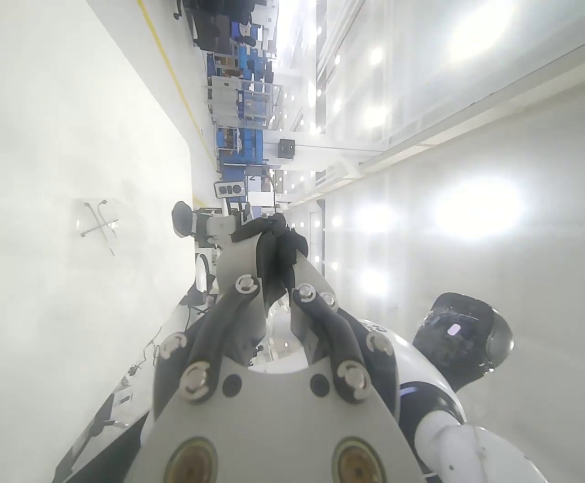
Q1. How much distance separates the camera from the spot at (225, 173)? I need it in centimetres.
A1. 566.4 centimetres from the camera.

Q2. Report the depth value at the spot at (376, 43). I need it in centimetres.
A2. 450.1 centimetres, roughly.

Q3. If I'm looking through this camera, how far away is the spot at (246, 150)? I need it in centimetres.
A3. Roughly 545.8 centimetres from the viewpoint.

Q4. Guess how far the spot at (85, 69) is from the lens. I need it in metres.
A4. Maybe 0.294 metres.

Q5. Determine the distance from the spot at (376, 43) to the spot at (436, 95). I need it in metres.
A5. Roughly 1.964 metres.

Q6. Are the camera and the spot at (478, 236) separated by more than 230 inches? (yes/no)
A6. no

